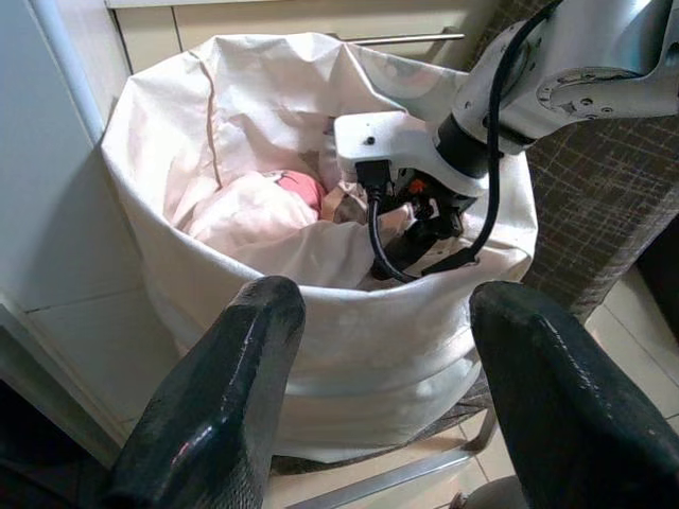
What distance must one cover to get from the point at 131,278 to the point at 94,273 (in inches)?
1.25

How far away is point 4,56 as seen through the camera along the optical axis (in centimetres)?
25.4

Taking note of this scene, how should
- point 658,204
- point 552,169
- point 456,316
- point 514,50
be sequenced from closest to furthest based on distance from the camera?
point 514,50 < point 456,316 < point 658,204 < point 552,169

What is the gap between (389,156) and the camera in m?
0.277

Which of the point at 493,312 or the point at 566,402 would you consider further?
the point at 493,312

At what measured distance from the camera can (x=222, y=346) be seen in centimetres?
6.8

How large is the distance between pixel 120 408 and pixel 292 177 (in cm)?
38.1

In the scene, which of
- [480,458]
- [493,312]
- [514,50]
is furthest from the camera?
[480,458]

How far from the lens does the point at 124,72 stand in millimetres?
462

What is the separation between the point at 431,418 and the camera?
39.7 centimetres

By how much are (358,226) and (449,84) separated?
8.38 inches

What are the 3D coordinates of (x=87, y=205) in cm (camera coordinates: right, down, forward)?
(-20.7, -4.4, 34.5)

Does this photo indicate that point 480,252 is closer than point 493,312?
No

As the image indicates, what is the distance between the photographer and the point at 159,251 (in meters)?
0.273

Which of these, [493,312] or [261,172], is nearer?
[493,312]

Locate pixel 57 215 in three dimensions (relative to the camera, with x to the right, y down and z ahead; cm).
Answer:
(-22.8, -3.5, 34.1)

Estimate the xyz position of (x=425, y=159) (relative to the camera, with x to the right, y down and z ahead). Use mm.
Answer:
(54, -65, 282)

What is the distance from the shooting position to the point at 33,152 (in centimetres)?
29.9

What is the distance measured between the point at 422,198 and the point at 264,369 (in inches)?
9.94

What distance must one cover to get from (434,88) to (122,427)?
0.607m

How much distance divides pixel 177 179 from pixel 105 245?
0.311 feet

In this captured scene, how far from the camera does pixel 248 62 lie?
45.7cm

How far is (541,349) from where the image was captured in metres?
0.070
